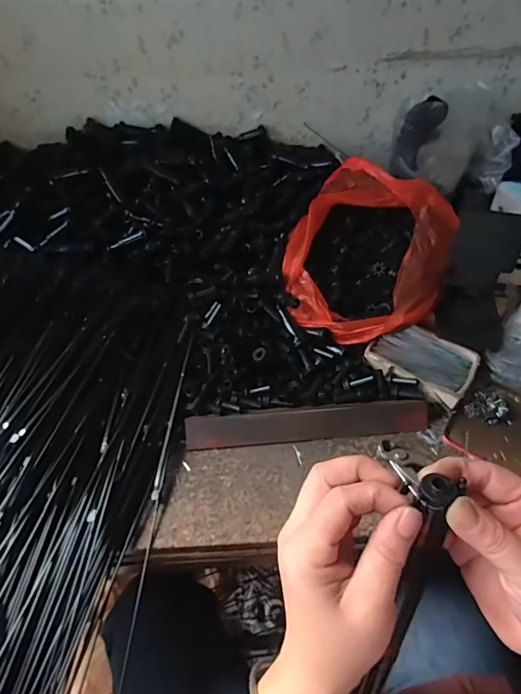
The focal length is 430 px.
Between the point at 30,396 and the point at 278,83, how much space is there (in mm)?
623

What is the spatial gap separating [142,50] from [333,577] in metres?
0.770

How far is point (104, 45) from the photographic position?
0.668 m

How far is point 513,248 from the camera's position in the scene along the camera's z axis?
1.767 ft

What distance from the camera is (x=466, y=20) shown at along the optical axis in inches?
26.15

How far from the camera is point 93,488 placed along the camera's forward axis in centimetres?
43.9

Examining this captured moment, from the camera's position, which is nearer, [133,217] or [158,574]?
[158,574]

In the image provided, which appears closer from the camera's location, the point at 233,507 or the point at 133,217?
the point at 233,507

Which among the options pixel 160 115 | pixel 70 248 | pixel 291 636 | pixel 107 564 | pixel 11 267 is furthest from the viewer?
pixel 160 115

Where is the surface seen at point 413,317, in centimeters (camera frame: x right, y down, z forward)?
(19.5, -3.8, 55.2)

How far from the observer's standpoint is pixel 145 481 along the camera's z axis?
463 mm

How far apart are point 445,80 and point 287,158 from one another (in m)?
0.293

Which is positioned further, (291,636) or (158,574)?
(158,574)

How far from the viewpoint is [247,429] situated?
50.9 centimetres

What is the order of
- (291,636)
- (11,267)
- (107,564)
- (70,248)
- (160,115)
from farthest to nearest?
1. (160,115)
2. (70,248)
3. (11,267)
4. (107,564)
5. (291,636)

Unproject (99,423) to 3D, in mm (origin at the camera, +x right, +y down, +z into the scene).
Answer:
(-174, 83, 469)

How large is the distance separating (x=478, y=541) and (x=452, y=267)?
427mm

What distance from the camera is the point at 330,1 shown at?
0.645m

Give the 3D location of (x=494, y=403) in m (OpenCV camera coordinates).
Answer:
(0.288, 0.069, 0.532)

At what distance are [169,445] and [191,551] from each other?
0.372 ft

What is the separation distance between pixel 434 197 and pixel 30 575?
0.630 meters

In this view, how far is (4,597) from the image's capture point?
1.218 ft

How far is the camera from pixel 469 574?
268mm
